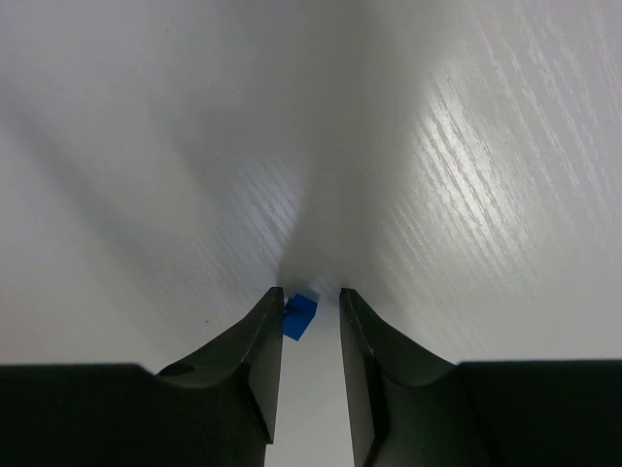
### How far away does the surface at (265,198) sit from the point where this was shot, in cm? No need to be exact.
13 centimetres

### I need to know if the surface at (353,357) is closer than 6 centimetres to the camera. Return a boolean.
False

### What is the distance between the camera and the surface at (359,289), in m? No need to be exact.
0.15 metres

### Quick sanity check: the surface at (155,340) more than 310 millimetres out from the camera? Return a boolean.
False

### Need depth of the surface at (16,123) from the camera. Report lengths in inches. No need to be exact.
5 inches

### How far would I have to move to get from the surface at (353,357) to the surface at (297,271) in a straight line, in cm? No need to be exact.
5 centimetres

